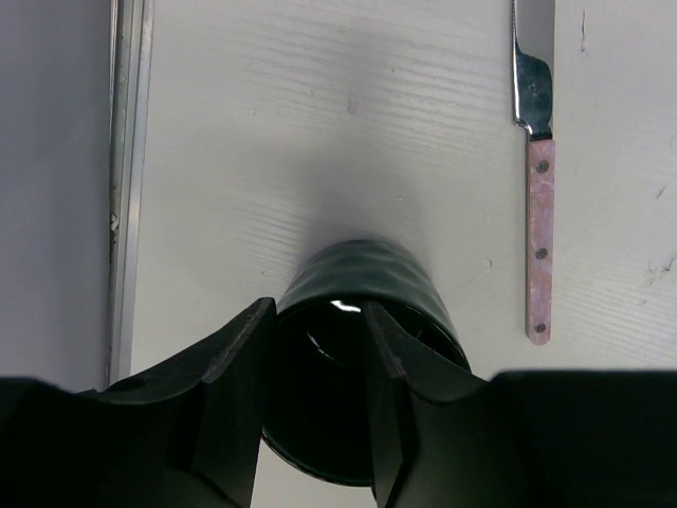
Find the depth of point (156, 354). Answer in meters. The depth is 0.26 meters.
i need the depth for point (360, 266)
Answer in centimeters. I'd say 19 centimeters.
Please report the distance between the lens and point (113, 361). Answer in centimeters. Roughly 28 centimeters.
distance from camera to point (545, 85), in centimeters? The depth is 19 centimeters.
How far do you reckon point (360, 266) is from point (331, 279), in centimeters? Approximately 2 centimeters.
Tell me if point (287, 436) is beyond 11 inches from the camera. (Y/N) N.
